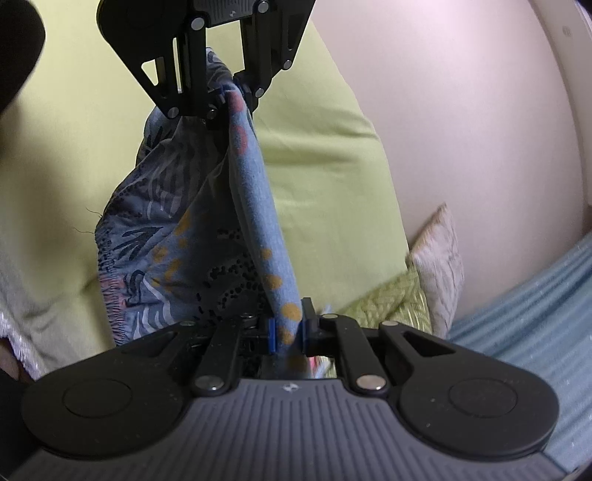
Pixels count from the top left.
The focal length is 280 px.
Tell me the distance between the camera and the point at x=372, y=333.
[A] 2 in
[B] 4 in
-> B
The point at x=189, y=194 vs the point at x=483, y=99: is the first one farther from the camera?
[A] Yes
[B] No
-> B
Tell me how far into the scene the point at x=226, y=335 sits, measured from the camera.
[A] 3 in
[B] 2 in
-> A
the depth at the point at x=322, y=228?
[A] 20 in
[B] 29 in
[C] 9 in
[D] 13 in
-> B
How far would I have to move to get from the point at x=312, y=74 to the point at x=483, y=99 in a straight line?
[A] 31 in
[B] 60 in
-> A
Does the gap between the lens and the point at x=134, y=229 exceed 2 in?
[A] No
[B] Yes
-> B
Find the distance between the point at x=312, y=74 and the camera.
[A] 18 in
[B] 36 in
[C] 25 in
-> C
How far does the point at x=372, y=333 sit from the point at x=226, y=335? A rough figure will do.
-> 2 in.
